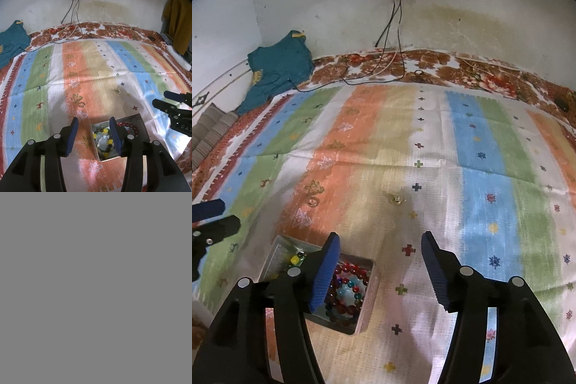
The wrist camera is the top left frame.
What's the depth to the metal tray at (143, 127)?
8.2 inches
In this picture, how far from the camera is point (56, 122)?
9.9 inches
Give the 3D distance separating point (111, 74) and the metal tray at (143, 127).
10.2 inches
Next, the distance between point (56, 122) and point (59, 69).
9.9 inches
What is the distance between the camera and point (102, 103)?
12.2 inches
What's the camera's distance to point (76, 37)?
23.5 inches
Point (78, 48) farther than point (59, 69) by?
4.5 inches
